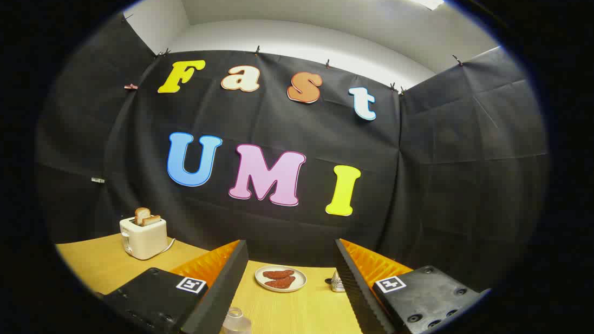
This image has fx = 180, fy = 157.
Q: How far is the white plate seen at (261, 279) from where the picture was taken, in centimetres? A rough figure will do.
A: I'd say 53 centimetres.
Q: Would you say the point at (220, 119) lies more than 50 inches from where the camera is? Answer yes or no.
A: No
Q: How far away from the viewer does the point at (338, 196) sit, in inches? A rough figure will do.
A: Its depth is about 35 inches.
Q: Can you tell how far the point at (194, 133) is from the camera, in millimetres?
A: It's roughly 813 millimetres from the lens.
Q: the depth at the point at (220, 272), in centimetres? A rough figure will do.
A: Around 8 centimetres.
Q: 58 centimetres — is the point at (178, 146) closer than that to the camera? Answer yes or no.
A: No
